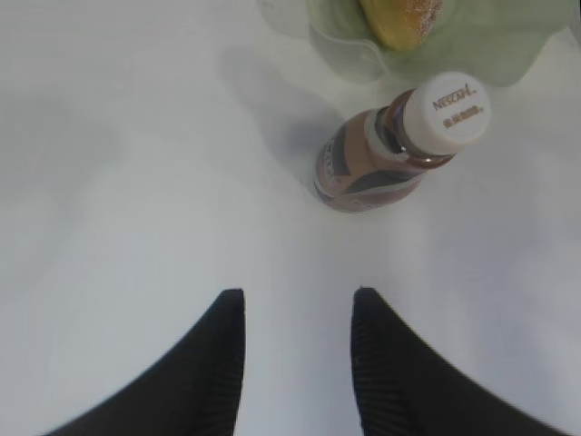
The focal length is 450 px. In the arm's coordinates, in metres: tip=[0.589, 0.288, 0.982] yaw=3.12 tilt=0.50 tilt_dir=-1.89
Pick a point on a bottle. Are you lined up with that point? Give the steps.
Bottle: at (376, 159)
Where the gripper would land: (249, 277)
Offset right in the image ≈ 0.057 m
Offset up in the image ≈ 0.066 m
Image right, in the arm's axes = (cos(yaw), sin(yaw)) = (cos(3.12), sin(3.12)) = (-1.000, 0.022)
Image up, in the arm's axes = (-sin(yaw), cos(yaw)) = (-0.022, -1.000)
Move = offset right · image right + offset up · image up = 0.057 · (-1.000, 0.022) + 0.066 · (-0.022, -1.000) = (-0.058, -0.065) m
New position = tip + move = (0.589, 0.288) + (-0.058, -0.065) = (0.531, 0.223) m
Length of the move = √((-0.058)² + (-0.065)²) = 0.087 m
Lined up (within 0.02 m)? 0.087 ≥ 0.02, so no
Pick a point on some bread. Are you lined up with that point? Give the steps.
Bread: at (400, 23)
Where the gripper would land: (249, 277)
Offset right in the image ≈ 0.099 m
Offset up in the image ≈ 0.178 m
Image right, in the arm's axes = (cos(yaw), sin(yaw)) = (cos(3.12), sin(3.12)) = (-1.000, 0.022)
Image up, in the arm's axes = (-sin(yaw), cos(yaw)) = (-0.022, -1.000)
Move = offset right · image right + offset up · image up = 0.099 · (-1.000, 0.022) + 0.178 · (-0.022, -1.000) = (-0.103, -0.176) m
New position = tip + move = (0.589, 0.288) + (-0.103, -0.176) = (0.486, 0.112) m
Length of the move = √((-0.103)² + (-0.176)²) = 0.204 m
Lined up (within 0.02 m)? 0.204 ≥ 0.02, so no
